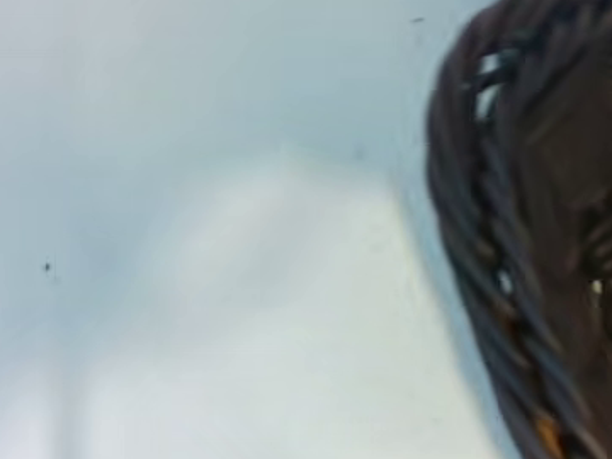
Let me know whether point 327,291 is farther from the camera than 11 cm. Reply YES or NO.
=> YES.
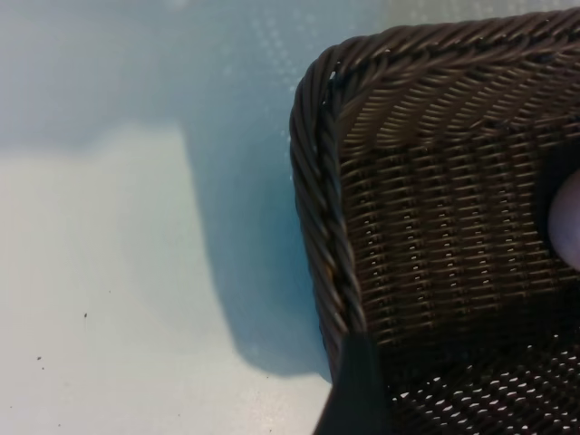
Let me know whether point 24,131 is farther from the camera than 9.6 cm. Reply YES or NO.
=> YES.
